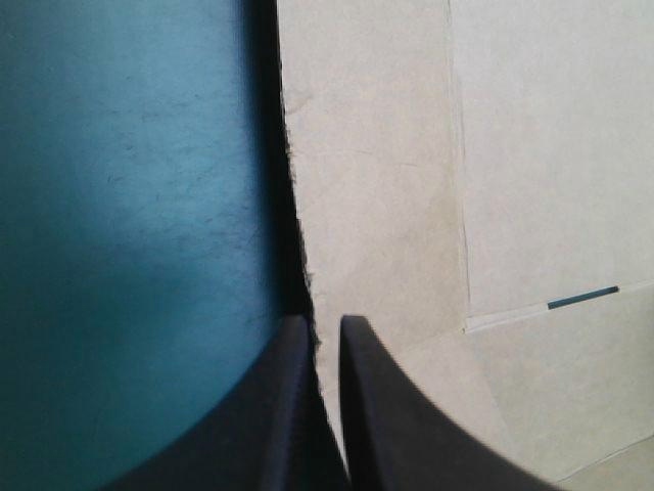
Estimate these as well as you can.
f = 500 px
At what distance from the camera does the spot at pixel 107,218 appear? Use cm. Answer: Roughly 18.6 cm.
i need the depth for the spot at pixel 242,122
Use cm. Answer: Roughly 20.6 cm.
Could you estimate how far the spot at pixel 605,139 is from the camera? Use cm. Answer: Roughly 29.5 cm.
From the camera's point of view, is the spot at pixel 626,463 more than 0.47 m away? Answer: No.
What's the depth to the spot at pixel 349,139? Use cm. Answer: Roughly 22.3 cm.
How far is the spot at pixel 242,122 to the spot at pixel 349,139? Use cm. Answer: Roughly 4.8 cm.
